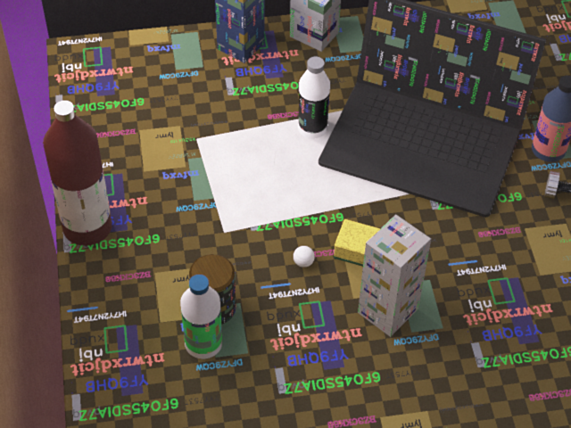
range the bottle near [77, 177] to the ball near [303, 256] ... 0.41 meters
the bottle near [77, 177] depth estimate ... 1.97 meters
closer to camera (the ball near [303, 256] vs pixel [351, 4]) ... The ball near [303, 256]
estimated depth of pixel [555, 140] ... 2.20 meters
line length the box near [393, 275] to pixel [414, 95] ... 0.55 meters
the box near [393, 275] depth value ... 1.88 meters
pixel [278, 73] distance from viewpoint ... 2.37 meters
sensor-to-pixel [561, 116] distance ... 2.14 meters
